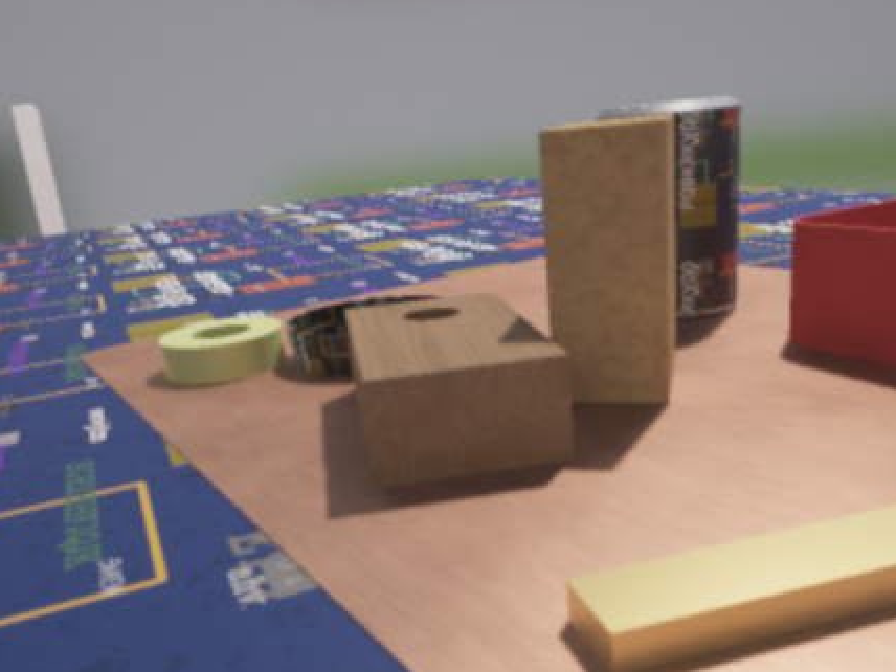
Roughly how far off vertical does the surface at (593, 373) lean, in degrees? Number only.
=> 0
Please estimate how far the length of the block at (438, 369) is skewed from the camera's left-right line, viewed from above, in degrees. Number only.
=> 81
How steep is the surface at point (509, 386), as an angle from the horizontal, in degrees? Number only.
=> 90
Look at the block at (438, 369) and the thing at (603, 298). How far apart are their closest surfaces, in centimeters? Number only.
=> 0.9
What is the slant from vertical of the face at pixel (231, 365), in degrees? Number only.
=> 0
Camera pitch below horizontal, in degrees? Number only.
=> 14
